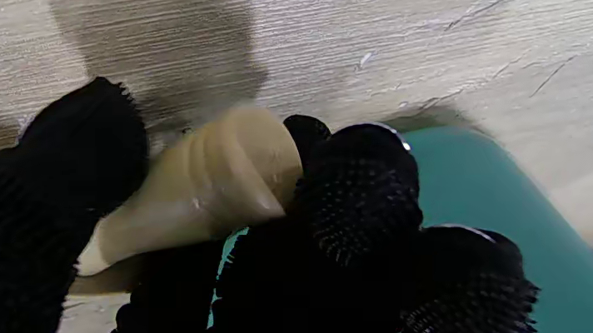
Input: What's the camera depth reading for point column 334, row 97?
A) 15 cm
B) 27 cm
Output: A
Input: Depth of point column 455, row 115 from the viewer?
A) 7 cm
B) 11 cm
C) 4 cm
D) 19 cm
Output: D
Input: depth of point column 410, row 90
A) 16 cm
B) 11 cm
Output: A
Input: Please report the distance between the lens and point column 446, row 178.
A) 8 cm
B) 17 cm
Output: B
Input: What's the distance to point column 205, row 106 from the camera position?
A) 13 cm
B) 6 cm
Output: A
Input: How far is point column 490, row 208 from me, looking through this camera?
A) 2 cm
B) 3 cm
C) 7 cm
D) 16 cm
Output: D
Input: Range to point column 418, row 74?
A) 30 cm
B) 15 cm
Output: B
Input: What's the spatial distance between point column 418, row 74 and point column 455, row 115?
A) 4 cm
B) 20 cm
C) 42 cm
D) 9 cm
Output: A
